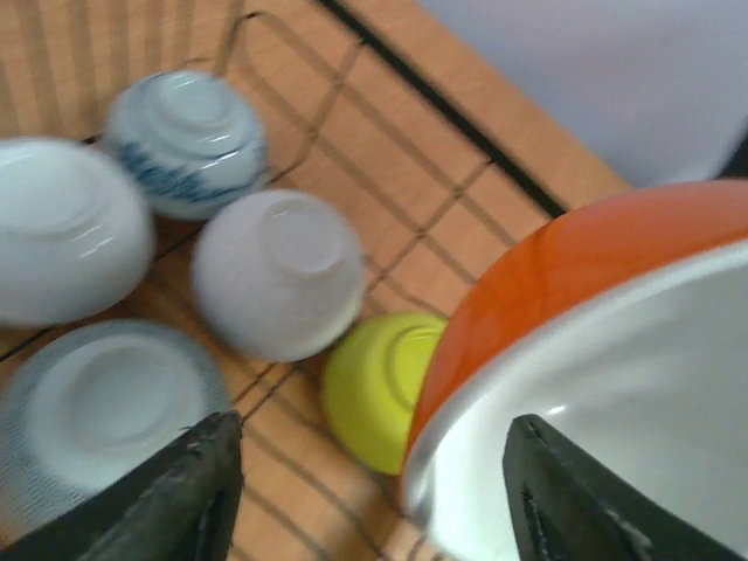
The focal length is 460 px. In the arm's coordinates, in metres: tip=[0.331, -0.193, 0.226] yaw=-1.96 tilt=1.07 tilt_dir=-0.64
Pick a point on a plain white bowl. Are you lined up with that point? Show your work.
Plain white bowl: pixel (278, 260)
Going straight down, the gripper lands at: (221, 516)
Gap right in the image ≈ -0.003 m
Gap up in the image ≈ 0.125 m
Image right, in the arm's axes = (cos(yaw), sin(yaw)) = (cos(-1.96), sin(-1.96)) = (-0.379, -0.925)
Image up, in the arm's axes = (-sin(yaw), cos(yaw)) = (0.925, -0.379)
Move = gap right × image right + gap up × image up = -0.003 × (-0.379, -0.925) + 0.125 × (0.925, -0.379) = (0.117, -0.045) m
New position = tip + move = (0.331, -0.193) + (0.117, -0.045) = (0.448, -0.238) m
Length of the move = √(0.117² + (-0.045)²) = 0.125 m
Lined up (within 0.02 m)? 0.125 ≥ 0.02, so no
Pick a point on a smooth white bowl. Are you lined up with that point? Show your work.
Smooth white bowl: pixel (180, 129)
Going straight down, the gripper lands at: (221, 516)
Gap right in the image ≈ -0.075 m
Gap up in the image ≈ 0.209 m
Image right, in the arm's axes = (cos(yaw), sin(yaw)) = (cos(-1.96), sin(-1.96)) = (-0.379, -0.925)
Image up, in the arm's axes = (-sin(yaw), cos(yaw)) = (0.925, -0.379)
Move = gap right × image right + gap up × image up = -0.075 × (-0.379, -0.925) + 0.209 × (0.925, -0.379) = (0.222, -0.010) m
New position = tip + move = (0.331, -0.193) + (0.222, -0.010) = (0.553, -0.203) m
Length of the move = √(0.222² + (-0.010)²) = 0.222 m
Lined up (within 0.02 m)? 0.222 ≥ 0.02, so no
